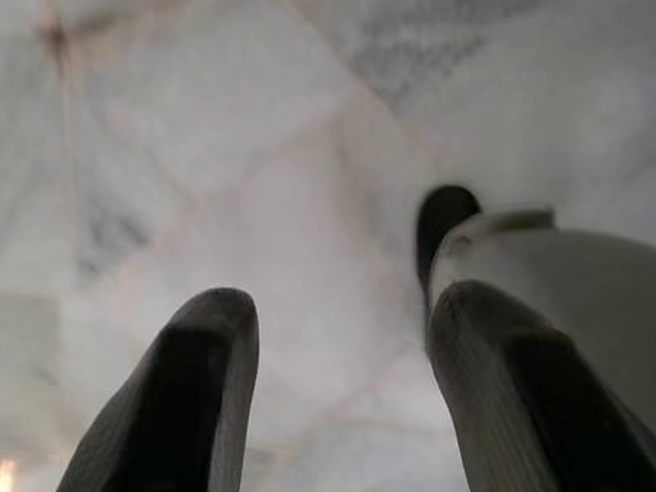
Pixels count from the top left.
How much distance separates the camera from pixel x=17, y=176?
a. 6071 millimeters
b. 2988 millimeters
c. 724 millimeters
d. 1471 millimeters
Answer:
c
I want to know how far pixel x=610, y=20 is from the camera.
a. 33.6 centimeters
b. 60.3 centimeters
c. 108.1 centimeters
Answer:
b
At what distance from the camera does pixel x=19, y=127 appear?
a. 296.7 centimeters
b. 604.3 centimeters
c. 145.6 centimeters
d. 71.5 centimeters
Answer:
d
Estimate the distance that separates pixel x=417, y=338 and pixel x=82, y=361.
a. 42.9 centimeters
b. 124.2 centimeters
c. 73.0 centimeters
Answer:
a
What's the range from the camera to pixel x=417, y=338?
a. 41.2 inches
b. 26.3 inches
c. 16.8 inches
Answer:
b
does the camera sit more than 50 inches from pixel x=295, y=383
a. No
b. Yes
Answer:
a
